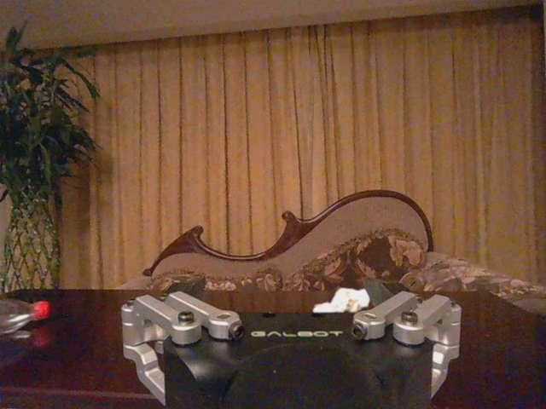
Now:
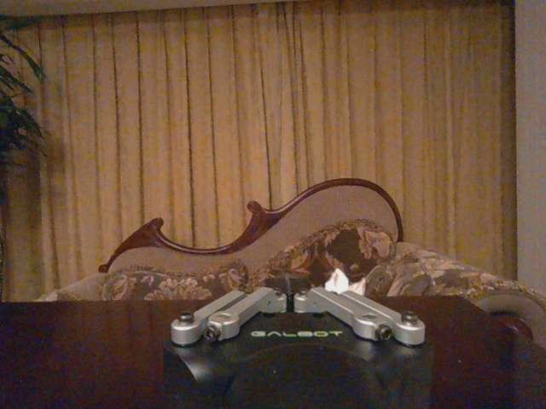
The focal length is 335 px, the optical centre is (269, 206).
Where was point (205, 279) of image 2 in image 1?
[243, 283]
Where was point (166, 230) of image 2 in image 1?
[204, 238]
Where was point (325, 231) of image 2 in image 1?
[357, 239]
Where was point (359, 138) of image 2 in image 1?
[388, 151]
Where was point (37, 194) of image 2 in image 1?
[87, 203]
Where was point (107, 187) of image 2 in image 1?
[150, 197]
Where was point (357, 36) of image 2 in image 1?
[385, 54]
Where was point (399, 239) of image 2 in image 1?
[430, 249]
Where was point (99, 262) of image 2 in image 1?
[142, 266]
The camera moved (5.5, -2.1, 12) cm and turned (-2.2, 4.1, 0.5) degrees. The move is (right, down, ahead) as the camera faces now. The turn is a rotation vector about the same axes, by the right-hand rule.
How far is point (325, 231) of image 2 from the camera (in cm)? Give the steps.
In image 1: (357, 239)
Lens distortion: small
Without the rotation = (357, 239) rotated by (2.2, -4.1, -0.5) degrees = (332, 225)
Parallax in x = 332 - 325 = 7 px, too small to triangulate
Estimated depth ~ 160.3 cm
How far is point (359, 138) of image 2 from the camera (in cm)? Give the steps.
In image 1: (388, 151)
Lens distortion: small
Without the rotation = (388, 151) rotated by (2.2, -4.1, -0.5) degrees = (362, 138)
Parallax in x = 362 - 359 = 3 px, too small to triangulate
Estimated depth ~ 236.2 cm
